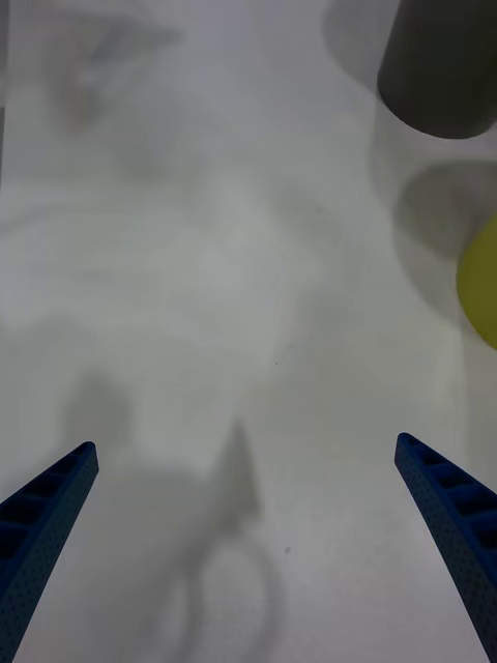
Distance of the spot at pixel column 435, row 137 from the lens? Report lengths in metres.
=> Looks like 0.485 m.
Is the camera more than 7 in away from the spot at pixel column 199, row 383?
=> yes
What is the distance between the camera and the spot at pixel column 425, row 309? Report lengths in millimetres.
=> The depth is 388 mm.
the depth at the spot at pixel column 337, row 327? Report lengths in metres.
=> Approximately 0.366 m.
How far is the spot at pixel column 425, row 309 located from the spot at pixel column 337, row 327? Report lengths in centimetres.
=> Looks like 9.4 cm.
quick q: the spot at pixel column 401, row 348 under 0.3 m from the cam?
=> no
